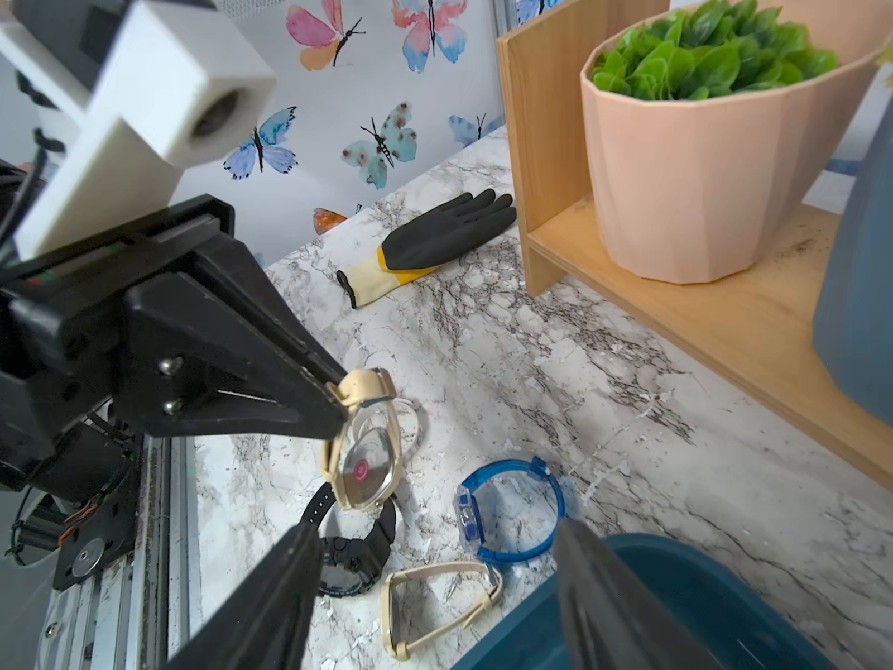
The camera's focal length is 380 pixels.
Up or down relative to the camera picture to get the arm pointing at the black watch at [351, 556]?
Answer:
Down
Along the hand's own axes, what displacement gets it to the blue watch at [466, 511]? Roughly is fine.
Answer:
3 cm right / 12 cm down / 11 cm forward
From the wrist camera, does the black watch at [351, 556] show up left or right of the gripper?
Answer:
Left
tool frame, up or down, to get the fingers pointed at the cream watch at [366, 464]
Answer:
Down
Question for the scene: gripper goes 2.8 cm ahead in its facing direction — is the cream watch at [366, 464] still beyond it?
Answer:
Yes
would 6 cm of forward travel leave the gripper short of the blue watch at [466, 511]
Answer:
Yes
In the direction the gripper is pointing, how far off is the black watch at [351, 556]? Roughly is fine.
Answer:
Approximately 10 cm
